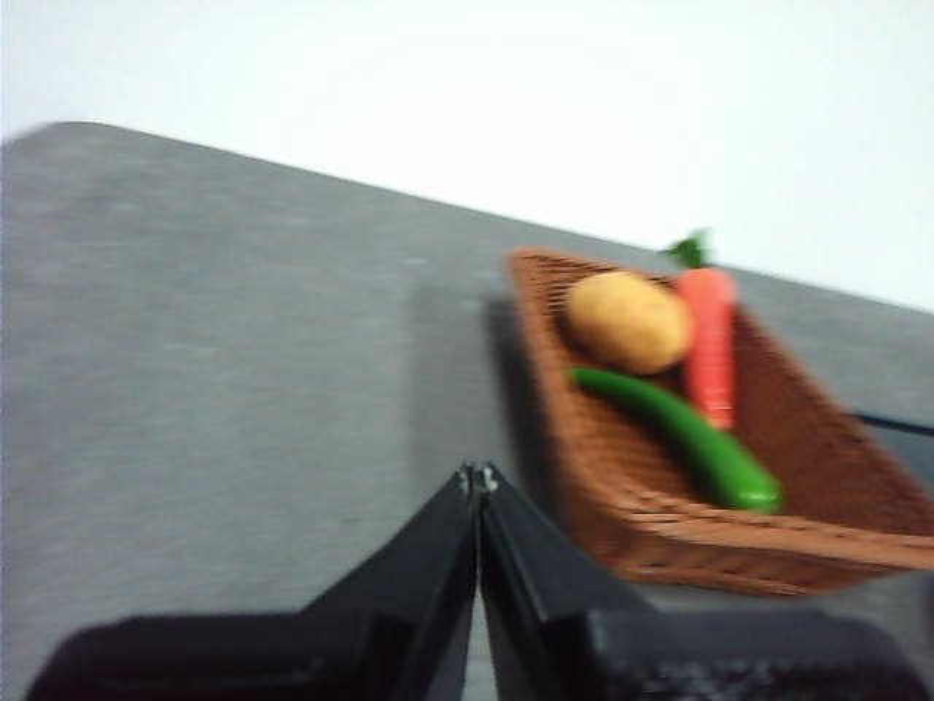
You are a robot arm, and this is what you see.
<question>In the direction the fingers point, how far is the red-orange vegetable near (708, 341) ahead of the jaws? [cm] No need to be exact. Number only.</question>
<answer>32</answer>
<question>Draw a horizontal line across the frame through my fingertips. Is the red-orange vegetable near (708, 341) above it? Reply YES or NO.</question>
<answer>YES</answer>
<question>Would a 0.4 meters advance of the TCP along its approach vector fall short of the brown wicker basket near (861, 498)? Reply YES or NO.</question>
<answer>NO</answer>
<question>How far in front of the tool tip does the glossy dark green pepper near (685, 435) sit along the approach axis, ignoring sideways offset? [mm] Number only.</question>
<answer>222</answer>
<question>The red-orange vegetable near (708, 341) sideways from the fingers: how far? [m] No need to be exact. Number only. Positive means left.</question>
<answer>-0.16</answer>
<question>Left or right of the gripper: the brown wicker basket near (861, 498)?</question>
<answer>right</answer>
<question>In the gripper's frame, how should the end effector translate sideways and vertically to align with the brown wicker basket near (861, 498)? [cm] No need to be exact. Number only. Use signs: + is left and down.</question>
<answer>(-20, 12)</answer>
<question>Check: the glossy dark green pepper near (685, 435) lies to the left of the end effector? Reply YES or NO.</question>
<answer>NO</answer>
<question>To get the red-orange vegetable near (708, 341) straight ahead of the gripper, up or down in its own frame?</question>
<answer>down</answer>
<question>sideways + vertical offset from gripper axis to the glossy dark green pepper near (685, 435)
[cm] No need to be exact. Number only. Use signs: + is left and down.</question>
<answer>(-12, 11)</answer>
